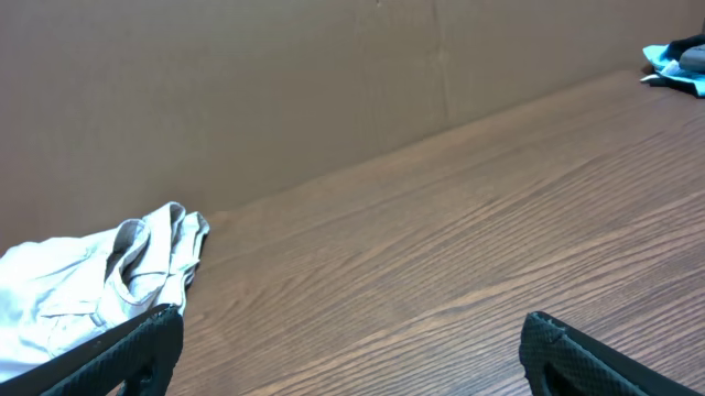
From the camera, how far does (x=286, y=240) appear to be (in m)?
0.477

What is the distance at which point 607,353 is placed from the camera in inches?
2.71

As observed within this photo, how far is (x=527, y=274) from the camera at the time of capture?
32.6 centimetres

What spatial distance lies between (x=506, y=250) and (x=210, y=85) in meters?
0.451

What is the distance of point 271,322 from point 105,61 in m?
0.407

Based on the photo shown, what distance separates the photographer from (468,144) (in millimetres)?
600

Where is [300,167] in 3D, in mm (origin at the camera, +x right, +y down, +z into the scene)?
(-93, -54, 619)

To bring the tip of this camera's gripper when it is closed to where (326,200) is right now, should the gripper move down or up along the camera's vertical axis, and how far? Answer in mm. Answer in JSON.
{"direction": "up", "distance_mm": 31}

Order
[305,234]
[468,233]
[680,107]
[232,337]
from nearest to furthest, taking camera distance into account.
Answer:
[232,337] < [468,233] < [305,234] < [680,107]

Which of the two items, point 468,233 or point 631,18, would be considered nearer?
point 468,233

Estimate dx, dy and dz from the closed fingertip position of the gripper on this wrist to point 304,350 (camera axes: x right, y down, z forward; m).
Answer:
(-0.042, 0.099, 0.218)

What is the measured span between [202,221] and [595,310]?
50.6 cm

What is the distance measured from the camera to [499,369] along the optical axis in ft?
0.840

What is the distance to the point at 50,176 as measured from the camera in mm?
503

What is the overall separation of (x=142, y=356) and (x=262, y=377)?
9.83 inches

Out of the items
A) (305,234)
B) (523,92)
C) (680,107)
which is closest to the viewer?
(305,234)

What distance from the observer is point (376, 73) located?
23.32 inches

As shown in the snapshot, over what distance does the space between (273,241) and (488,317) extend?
0.291 metres

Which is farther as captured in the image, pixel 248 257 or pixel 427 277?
pixel 248 257

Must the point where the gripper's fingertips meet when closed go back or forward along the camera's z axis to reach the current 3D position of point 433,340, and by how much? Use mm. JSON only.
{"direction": "forward", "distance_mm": 195}

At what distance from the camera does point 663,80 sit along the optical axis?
24.34 inches

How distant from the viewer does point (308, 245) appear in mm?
454

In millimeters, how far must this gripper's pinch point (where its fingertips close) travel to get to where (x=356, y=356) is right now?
221

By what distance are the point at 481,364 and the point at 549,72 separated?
2.138 feet

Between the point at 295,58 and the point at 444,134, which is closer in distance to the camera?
the point at 295,58

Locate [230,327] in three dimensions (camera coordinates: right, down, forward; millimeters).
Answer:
(-125, 130, 361)

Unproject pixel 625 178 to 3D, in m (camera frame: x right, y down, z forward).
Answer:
(0.318, -0.024, 0.415)
